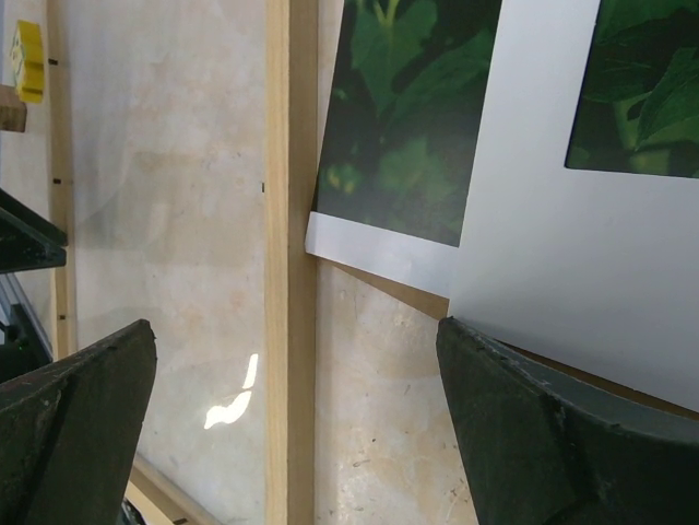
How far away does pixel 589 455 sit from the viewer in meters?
0.075

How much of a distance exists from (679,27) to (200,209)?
0.210 meters

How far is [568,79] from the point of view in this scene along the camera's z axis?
124 mm

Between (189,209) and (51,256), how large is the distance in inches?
5.24

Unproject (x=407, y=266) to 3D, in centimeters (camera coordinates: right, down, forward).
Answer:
(1.9, 0.1, 16.0)

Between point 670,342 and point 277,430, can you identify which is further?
point 277,430

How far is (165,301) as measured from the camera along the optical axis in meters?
0.284

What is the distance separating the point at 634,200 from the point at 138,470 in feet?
1.107

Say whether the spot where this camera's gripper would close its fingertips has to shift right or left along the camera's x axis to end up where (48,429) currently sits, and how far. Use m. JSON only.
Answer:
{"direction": "left", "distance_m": 0.038}

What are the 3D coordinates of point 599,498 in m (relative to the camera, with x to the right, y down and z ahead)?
(0.037, 0.035, 0.072)

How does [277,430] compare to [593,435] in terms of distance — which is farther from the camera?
[277,430]

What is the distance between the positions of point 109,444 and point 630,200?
0.448 feet

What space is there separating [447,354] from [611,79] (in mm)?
84

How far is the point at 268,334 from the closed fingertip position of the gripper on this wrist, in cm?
4.9

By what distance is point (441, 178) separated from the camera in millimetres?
150

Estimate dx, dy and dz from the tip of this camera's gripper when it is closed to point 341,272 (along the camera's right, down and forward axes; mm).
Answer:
(13, -17, 34)

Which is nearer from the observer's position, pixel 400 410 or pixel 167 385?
pixel 400 410

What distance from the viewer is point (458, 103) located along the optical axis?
0.475 ft

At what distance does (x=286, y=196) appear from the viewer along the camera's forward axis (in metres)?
0.182

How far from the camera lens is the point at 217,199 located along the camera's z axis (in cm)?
23.9

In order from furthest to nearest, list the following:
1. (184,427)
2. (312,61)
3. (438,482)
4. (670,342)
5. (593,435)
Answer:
(184,427) → (312,61) → (438,482) → (670,342) → (593,435)

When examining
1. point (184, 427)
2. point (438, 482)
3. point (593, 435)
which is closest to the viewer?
point (593, 435)

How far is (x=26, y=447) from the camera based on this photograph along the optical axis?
7.4cm

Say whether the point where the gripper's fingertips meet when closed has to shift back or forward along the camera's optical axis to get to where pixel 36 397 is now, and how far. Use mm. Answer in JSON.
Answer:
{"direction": "back", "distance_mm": 67}

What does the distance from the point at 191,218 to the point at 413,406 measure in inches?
6.45

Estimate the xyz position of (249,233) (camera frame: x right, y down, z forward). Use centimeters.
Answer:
(-4.8, -1.4, 22.2)

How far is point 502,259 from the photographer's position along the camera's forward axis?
0.453ft
